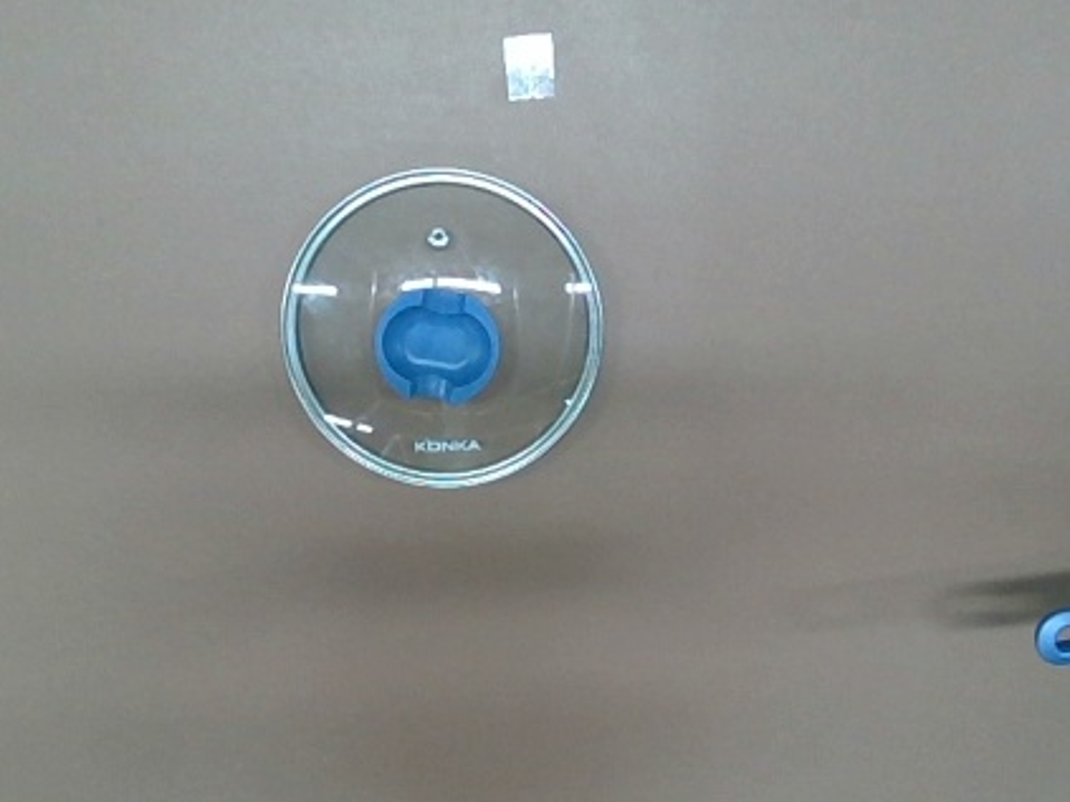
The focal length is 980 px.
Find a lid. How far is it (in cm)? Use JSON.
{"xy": [443, 320], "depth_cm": 46.7}
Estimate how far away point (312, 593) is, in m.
0.566
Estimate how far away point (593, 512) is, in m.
0.559
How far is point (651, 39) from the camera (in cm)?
49.1
